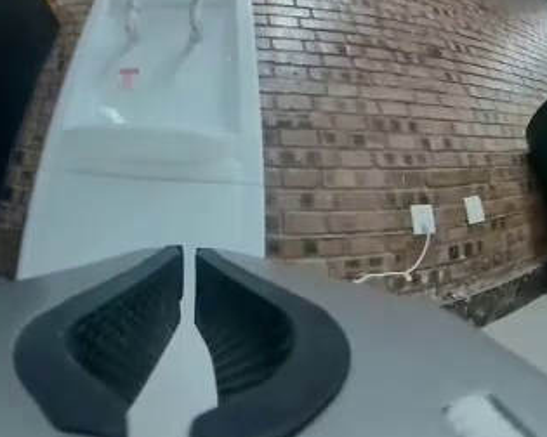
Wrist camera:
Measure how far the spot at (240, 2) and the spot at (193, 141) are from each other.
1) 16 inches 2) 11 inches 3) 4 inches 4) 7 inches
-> 2) 11 inches
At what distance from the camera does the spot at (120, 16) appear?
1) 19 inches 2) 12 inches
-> 2) 12 inches
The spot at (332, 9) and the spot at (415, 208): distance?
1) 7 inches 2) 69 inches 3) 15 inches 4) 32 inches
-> 4) 32 inches
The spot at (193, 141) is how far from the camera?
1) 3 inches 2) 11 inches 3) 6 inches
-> 2) 11 inches
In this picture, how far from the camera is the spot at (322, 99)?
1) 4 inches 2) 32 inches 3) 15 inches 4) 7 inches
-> 2) 32 inches
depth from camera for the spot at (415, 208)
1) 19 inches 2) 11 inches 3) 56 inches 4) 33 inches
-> 4) 33 inches
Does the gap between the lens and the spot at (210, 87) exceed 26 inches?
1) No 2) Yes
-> 1) No
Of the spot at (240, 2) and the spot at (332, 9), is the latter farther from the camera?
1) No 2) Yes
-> 2) Yes
